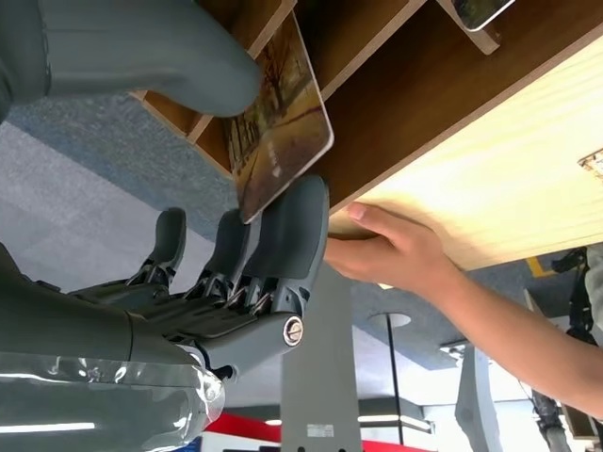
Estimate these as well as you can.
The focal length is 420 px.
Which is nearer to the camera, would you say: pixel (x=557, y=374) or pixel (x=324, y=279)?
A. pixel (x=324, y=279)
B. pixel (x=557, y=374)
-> B
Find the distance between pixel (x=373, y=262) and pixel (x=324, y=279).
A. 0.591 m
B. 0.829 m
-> B
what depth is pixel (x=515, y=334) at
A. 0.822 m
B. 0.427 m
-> B
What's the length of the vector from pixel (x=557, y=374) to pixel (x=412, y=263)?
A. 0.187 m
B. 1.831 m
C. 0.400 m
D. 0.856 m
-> A
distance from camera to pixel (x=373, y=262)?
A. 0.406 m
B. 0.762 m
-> A
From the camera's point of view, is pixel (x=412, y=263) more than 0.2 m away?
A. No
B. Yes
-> B
